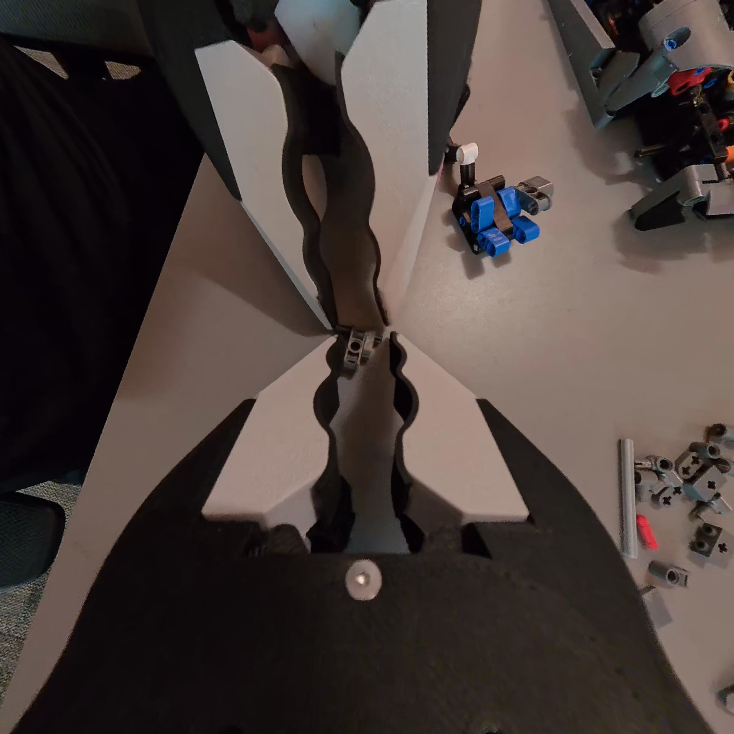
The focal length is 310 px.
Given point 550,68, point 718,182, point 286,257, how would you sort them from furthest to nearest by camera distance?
point 550,68
point 718,182
point 286,257

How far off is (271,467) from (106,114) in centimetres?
30.8

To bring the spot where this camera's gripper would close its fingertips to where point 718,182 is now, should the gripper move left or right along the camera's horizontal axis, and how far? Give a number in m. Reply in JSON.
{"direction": "right", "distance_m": 0.165}

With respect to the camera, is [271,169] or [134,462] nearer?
[271,169]

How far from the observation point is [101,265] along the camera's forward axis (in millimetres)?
192

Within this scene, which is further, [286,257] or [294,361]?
[294,361]

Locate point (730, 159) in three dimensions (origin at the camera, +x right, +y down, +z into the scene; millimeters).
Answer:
(181, -103, 153)

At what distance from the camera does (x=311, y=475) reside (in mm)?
70

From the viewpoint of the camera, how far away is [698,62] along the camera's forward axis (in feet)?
0.445

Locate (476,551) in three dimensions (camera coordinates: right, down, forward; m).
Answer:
(0.022, 0.038, 0.063)

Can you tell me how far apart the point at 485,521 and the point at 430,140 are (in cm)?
10.7

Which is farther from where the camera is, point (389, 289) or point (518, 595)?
point (389, 289)

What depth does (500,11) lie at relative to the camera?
0.612ft

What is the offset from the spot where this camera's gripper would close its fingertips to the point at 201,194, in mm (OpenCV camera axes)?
(-88, -76, 10)

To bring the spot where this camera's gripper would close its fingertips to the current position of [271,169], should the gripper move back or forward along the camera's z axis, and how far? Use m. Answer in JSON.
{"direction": "back", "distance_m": 0.046}

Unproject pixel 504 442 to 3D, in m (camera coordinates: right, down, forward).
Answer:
(0.036, 0.019, 0.080)

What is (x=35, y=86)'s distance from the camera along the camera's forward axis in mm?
179

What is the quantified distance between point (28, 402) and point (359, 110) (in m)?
0.229

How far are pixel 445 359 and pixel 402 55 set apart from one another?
115 mm

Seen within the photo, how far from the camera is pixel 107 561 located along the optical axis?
5.5cm

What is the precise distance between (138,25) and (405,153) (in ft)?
1.474

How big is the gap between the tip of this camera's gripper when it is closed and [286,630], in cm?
12.1

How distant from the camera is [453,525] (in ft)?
0.208

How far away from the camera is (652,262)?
0.563 feet

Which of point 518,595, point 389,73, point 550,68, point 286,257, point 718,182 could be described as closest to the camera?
point 518,595

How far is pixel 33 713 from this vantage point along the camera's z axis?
40mm

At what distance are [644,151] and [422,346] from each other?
15.5cm
